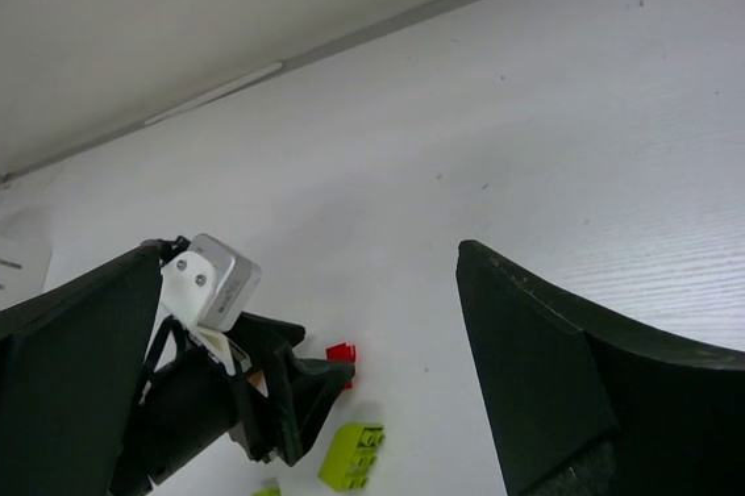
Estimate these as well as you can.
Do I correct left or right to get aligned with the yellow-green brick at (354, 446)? right
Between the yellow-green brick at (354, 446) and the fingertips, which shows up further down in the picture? the yellow-green brick at (354, 446)
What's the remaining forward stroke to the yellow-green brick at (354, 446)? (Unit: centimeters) 1.0
